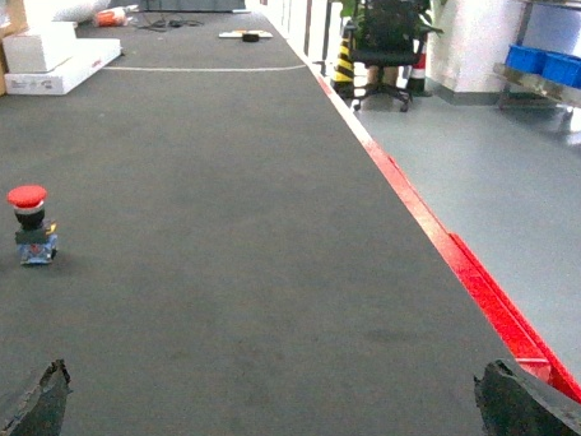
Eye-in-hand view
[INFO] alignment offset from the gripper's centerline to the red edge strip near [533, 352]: 25.4 centimeters right, then 21.8 centimeters down.
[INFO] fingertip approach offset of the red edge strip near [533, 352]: 26.7 centimeters.
